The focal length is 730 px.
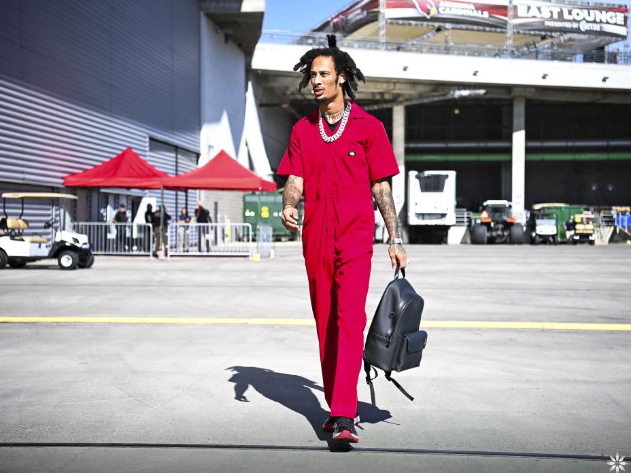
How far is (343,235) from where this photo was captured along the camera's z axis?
378cm

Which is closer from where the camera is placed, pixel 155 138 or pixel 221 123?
pixel 155 138

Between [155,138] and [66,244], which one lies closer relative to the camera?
[66,244]

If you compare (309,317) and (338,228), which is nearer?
(338,228)

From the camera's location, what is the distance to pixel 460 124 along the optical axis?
59406 millimetres

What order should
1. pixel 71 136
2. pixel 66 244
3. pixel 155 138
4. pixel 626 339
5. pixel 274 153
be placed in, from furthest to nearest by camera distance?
pixel 274 153 → pixel 155 138 → pixel 71 136 → pixel 66 244 → pixel 626 339

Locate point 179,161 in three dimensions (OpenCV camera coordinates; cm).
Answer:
(-587, -324, 3190)

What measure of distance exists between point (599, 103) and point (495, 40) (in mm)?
9263

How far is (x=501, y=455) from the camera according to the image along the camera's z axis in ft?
11.5

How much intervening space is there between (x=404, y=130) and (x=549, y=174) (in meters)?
16.4

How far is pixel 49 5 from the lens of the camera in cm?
2037

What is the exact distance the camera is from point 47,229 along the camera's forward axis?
20.8m

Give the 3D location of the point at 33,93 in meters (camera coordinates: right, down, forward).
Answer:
(-7.46, -3.79, 19.75)

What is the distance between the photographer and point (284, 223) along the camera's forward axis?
155 inches

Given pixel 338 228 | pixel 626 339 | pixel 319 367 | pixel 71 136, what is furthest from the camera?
pixel 71 136

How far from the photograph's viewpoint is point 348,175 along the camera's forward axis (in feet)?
12.7

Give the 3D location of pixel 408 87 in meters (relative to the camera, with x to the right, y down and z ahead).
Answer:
(5.86, -9.42, 46.23)

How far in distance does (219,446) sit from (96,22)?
72.4 ft

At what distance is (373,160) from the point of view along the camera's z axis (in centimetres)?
396

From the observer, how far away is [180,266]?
1800 cm

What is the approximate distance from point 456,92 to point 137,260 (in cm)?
2849

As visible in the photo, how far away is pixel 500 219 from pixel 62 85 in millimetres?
22548

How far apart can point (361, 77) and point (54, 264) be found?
620 inches
